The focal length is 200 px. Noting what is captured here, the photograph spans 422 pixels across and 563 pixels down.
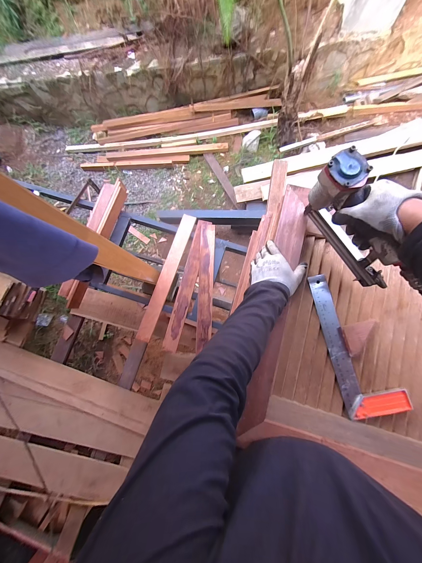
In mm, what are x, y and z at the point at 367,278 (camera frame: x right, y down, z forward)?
(317, -6, 407)

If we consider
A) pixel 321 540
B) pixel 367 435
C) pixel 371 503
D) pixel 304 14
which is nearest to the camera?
pixel 321 540

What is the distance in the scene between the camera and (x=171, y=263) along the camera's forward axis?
0.94m

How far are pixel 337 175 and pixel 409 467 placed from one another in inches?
21.76

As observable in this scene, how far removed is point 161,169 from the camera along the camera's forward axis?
2195 millimetres

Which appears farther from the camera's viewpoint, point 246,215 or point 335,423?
point 246,215

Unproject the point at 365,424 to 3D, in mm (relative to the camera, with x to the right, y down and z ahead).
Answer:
(315, 292, 409)

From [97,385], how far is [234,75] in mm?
2864

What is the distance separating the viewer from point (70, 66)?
182.5cm

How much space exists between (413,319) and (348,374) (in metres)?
0.20

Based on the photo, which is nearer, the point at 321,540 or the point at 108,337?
the point at 321,540

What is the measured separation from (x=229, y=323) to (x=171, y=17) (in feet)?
8.95

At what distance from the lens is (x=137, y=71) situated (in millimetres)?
1845

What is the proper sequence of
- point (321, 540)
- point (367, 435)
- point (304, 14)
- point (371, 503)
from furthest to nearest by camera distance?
1. point (304, 14)
2. point (367, 435)
3. point (371, 503)
4. point (321, 540)

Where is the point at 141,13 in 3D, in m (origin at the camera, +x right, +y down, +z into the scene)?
(-0.605, -2.335, 1.745)

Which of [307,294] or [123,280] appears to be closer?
[307,294]

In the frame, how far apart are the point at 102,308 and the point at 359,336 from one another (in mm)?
1347

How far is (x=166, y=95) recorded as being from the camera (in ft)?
6.62

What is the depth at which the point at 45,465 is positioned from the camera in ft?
4.14

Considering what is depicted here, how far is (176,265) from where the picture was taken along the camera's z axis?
93.6 centimetres

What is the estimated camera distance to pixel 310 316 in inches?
18.04

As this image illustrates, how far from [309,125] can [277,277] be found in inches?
98.72

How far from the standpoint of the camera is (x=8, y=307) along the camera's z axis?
1.07 m
